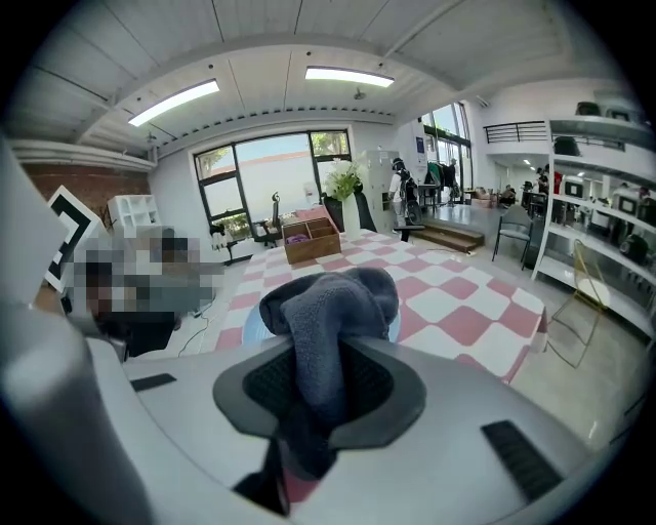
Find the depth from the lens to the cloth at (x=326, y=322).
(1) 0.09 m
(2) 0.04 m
(1) 0.09 m
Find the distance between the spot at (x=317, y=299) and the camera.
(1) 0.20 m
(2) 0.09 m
(2) 0.09 m
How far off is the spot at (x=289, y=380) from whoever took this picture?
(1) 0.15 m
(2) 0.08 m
(2) 0.08 m
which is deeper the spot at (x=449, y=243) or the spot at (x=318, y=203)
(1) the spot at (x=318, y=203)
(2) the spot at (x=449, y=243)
(1) the spot at (x=318, y=203)
